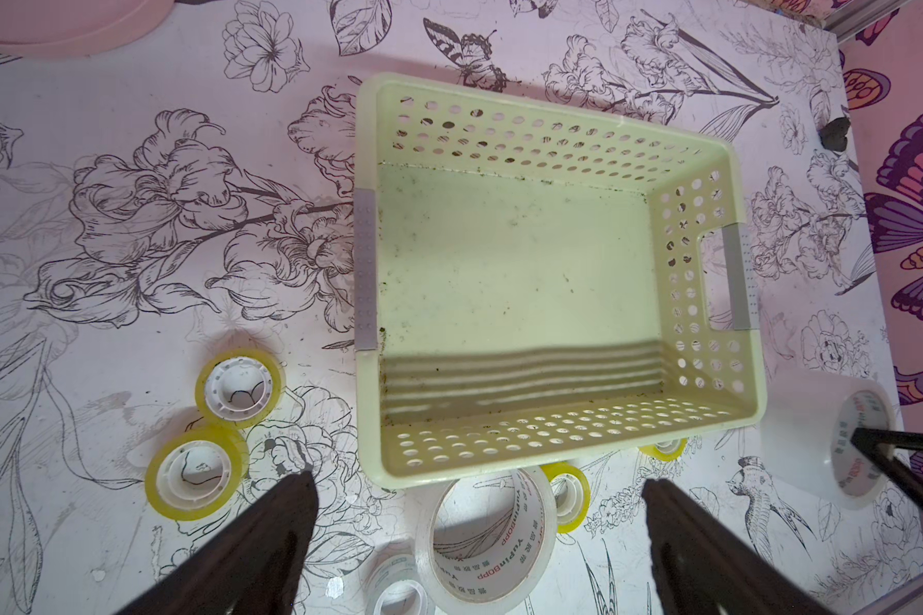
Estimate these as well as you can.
the small yellow tape roll located at column 197, row 469 approach depth from the jaw tips: 8.6 centimeters
lateral correction for the small yellow tape roll located at column 197, row 469: left
